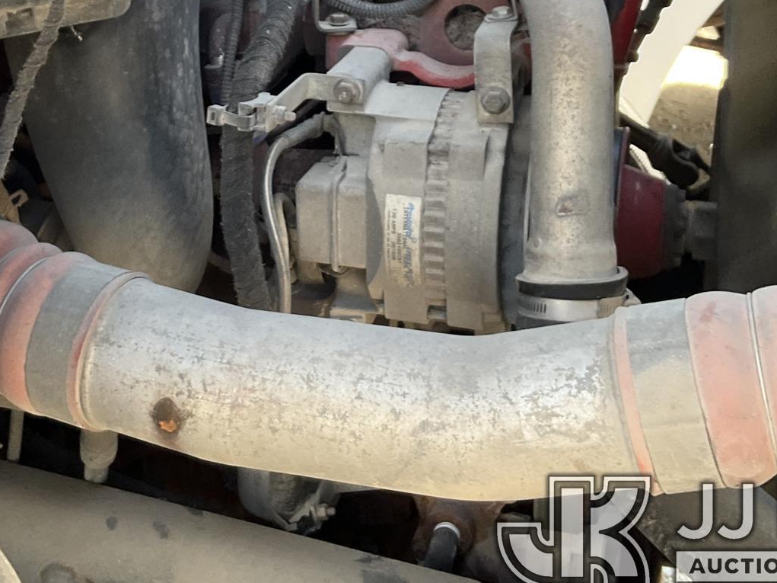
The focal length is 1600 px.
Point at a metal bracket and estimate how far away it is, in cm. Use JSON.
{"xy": [306, 91], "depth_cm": 129.9}
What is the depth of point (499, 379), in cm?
95.6
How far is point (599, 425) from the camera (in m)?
0.92
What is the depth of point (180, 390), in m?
1.01
